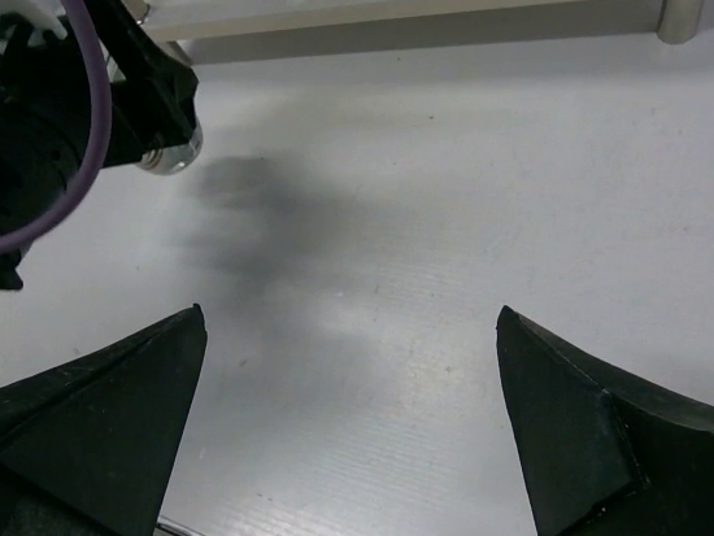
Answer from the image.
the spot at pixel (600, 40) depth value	37.0 cm.
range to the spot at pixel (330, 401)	33.1 cm.
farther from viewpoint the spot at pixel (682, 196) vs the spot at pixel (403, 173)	The spot at pixel (403, 173).
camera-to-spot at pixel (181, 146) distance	33.4 cm.
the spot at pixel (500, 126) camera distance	37.0 cm.
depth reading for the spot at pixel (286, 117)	45.6 cm.
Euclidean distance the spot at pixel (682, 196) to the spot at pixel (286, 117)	31.6 cm.
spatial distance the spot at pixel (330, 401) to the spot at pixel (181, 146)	19.3 cm.
